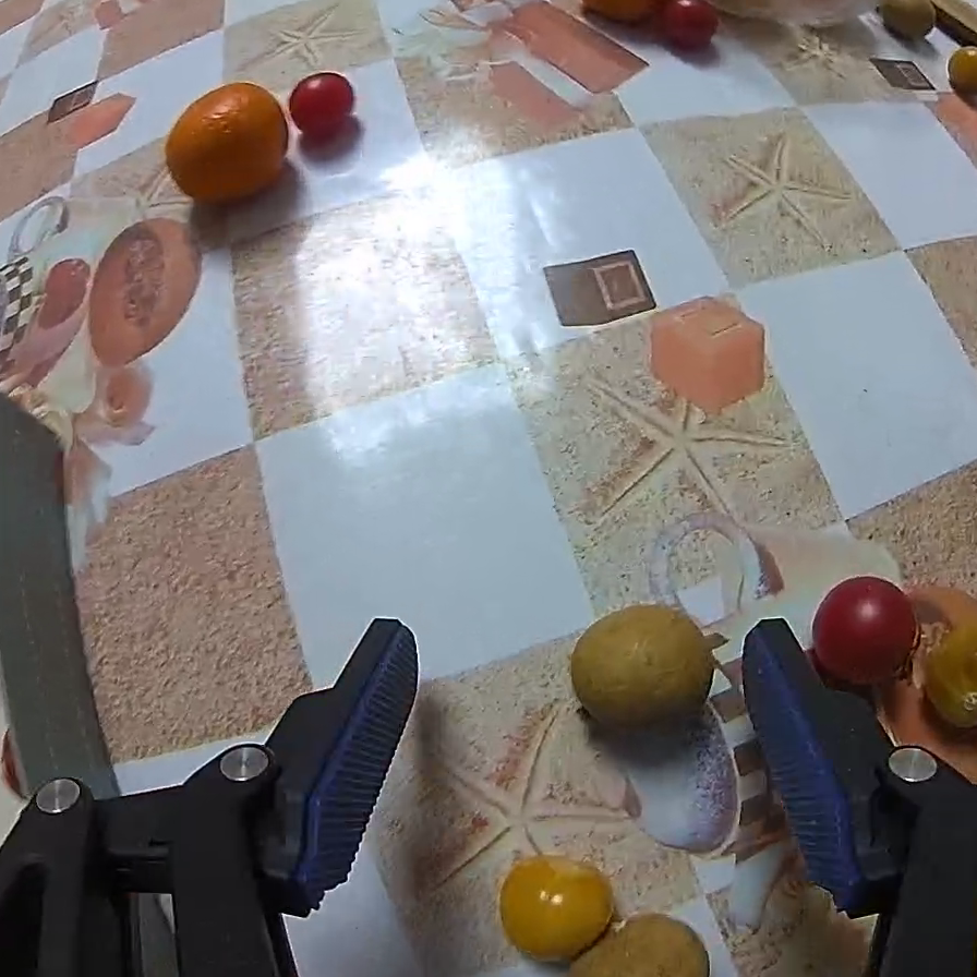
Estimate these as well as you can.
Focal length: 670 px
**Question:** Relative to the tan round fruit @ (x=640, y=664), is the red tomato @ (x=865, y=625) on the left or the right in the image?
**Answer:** Right.

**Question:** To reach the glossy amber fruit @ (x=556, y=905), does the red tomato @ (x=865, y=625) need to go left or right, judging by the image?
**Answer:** Left.

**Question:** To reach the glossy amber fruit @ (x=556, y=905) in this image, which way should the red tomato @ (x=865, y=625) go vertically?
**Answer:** Down.

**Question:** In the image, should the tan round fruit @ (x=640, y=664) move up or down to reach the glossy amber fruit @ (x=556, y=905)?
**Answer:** Down.

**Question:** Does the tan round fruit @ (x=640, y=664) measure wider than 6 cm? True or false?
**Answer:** False.

